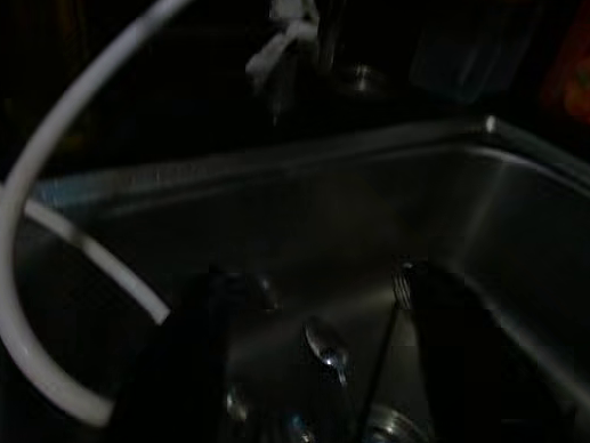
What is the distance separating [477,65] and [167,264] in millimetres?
376

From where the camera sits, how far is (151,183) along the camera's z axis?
13.65 inches

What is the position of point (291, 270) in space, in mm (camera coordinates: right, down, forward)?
(-4, 48, 458)

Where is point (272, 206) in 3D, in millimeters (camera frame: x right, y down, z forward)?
(-20, -13, 400)

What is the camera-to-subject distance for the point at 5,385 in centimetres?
21.1

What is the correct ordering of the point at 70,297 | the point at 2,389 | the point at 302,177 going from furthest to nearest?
1. the point at 302,177
2. the point at 70,297
3. the point at 2,389

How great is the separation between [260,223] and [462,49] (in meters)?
0.29

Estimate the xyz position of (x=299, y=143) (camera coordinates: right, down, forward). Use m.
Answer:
(0.004, -0.070, 0.415)

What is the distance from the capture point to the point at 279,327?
19.27 inches

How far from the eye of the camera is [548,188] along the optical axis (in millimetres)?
464

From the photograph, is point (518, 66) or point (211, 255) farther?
point (518, 66)

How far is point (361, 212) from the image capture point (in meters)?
0.46

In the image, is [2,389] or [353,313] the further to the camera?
[353,313]

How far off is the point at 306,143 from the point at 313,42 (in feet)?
0.29

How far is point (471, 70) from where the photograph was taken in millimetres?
496

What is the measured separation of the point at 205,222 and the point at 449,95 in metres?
0.32

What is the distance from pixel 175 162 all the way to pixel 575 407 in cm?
44.5

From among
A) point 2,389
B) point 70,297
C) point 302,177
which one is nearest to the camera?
point 2,389

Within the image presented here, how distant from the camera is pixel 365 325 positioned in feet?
1.72

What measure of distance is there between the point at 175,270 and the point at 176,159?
0.296 feet

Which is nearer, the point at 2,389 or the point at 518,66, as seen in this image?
the point at 2,389

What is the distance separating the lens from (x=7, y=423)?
0.20 meters

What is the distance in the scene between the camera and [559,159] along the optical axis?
1.534 feet
